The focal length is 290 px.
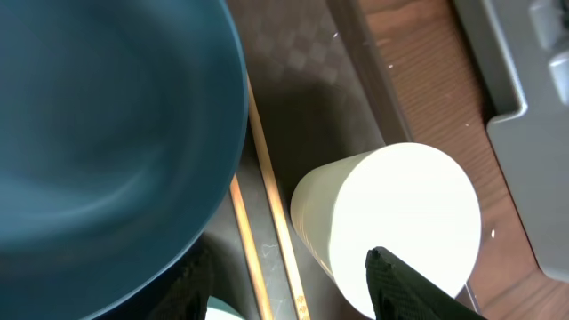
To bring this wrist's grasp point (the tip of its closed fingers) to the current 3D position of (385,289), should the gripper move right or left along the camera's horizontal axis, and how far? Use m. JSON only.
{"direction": "right", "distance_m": 0.026}

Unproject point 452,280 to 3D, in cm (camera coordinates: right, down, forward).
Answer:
(6.9, 5.0, 11.9)

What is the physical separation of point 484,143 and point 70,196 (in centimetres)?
31.0

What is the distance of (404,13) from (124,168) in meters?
0.232

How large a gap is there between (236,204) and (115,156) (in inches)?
2.96

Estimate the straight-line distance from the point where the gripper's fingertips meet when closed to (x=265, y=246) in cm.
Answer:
9.7

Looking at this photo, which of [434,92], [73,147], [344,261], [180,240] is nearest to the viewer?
[344,261]

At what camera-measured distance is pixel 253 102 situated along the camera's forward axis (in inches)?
7.39

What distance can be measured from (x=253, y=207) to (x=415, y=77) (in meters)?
0.164

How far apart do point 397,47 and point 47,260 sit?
26.3cm

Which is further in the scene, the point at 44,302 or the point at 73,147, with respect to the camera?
the point at 73,147

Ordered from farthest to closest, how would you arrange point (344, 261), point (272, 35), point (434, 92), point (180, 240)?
1. point (434, 92)
2. point (272, 35)
3. point (180, 240)
4. point (344, 261)

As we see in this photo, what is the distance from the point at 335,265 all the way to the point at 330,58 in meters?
0.150

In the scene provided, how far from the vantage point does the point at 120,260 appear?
0.449 ft

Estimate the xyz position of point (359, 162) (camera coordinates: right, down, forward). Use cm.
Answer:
(2.8, 0.1, 11.1)

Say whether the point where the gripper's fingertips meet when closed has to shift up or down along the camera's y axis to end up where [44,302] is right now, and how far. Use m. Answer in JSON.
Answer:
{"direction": "down", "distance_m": 0.028}

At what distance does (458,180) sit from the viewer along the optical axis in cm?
11.9

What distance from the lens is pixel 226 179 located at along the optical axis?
135mm

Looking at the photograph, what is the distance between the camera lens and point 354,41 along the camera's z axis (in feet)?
0.691

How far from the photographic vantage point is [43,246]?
0.147 meters

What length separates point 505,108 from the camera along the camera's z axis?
0.237m

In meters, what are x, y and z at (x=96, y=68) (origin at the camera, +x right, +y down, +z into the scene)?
(-0.107, -0.052, 0.162)

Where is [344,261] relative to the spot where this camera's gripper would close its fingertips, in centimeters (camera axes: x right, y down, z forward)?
(2.3, 0.4, 1.2)

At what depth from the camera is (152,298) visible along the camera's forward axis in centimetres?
6.5

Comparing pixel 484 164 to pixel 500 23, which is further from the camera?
pixel 484 164

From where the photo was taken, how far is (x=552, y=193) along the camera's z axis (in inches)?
8.98

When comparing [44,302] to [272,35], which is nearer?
[44,302]
